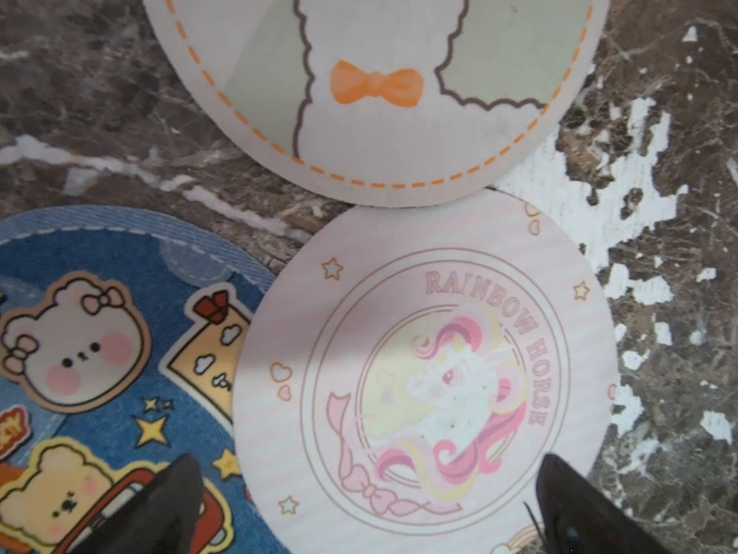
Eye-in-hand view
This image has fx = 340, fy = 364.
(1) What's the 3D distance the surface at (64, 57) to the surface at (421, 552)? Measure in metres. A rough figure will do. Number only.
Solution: 0.24
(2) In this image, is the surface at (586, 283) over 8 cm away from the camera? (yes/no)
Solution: yes
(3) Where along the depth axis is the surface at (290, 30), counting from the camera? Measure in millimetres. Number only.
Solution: 124
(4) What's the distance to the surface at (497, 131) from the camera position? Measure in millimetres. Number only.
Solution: 141
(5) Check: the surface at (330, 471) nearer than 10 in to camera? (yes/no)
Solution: yes
